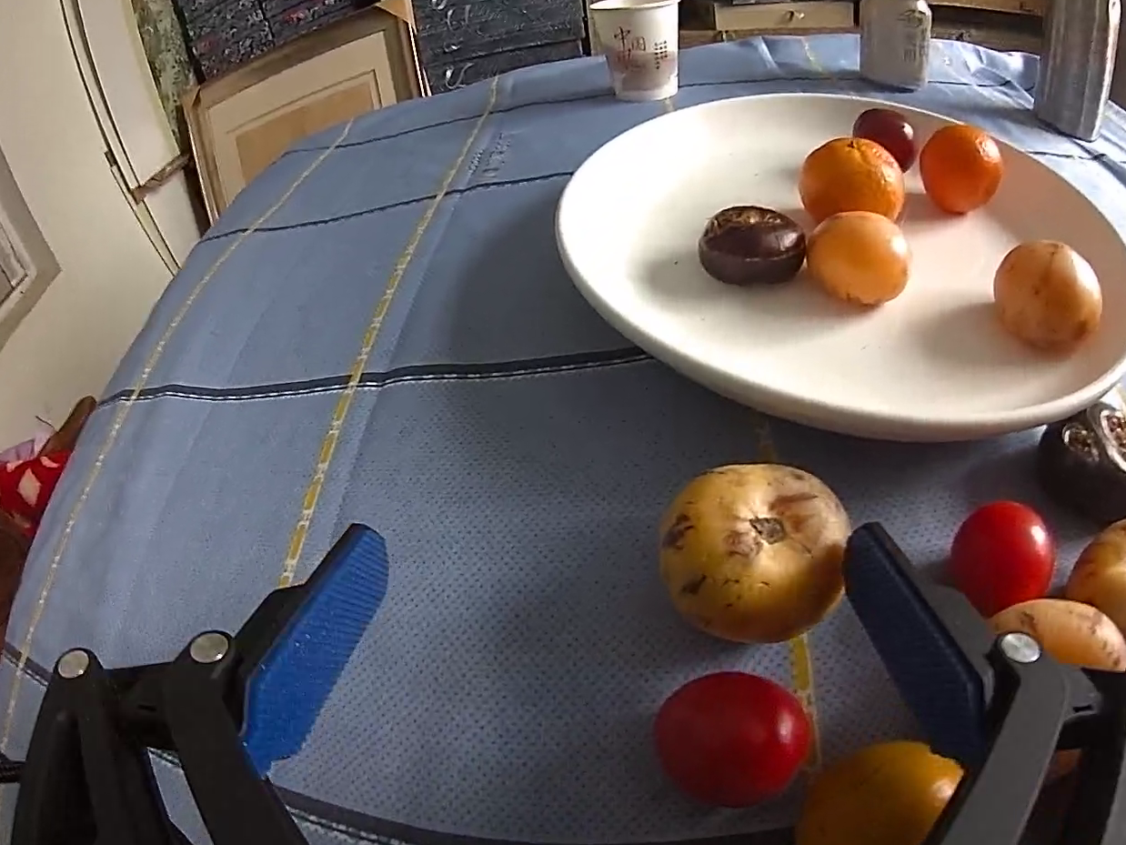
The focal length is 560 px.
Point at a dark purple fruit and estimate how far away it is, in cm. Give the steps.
Position in the image: (746, 245)
Endpoints: (698, 245), (806, 245)
Apparent size = 806 - 698 = 108 px
Real size ~ 4.1 cm
Depth = focal length * real size / apparent size = 560 * 4.1 / 108 = 21.3 cm
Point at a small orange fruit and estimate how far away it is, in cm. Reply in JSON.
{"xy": [847, 176], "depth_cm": 20.5}
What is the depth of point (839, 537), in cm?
11.4
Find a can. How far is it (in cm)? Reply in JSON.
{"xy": [892, 15], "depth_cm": 35.2}
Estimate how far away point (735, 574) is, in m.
0.108
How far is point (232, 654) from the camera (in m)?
0.062
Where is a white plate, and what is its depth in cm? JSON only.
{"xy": [928, 364], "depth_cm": 17.1}
